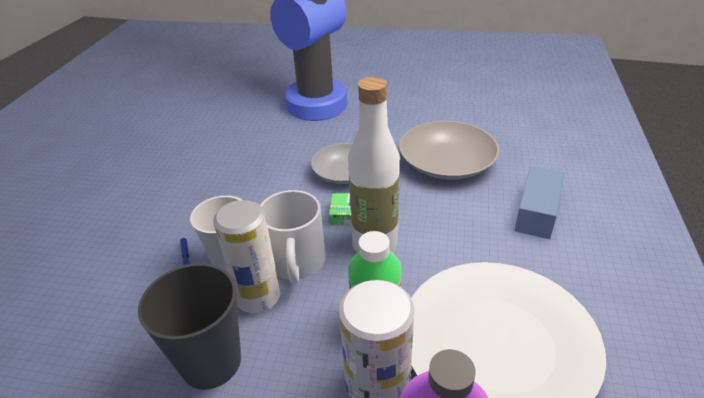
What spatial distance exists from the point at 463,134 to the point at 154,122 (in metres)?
0.56

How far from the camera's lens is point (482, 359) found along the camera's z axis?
1.761 ft

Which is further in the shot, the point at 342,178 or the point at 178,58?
the point at 178,58

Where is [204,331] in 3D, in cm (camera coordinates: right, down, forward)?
(-13.0, 11.7, 45.5)

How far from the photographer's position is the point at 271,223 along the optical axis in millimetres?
655

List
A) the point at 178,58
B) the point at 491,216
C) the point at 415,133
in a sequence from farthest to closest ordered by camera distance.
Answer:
the point at 178,58, the point at 415,133, the point at 491,216

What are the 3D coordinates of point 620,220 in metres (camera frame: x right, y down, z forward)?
(0.364, 0.030, 0.697)

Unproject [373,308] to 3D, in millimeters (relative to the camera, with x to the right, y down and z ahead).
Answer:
(18, 95, 447)

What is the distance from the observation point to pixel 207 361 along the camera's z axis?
0.49 m

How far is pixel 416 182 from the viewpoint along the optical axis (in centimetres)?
78.1

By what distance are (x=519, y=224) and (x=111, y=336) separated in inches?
20.33

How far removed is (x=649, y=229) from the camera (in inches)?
26.87

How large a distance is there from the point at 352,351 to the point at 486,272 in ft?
0.76

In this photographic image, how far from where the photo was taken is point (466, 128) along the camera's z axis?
2.766 feet

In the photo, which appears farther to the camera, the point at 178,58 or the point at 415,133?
the point at 178,58

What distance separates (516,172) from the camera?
79.1cm

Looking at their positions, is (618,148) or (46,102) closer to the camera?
(618,148)

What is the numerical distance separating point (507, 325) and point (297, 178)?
38.5 cm

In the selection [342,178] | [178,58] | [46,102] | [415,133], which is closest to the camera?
[342,178]

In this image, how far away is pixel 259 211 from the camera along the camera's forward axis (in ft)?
1.75

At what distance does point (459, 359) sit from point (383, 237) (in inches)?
7.45

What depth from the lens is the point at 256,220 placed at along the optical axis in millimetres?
524

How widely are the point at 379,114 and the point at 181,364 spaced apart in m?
0.32
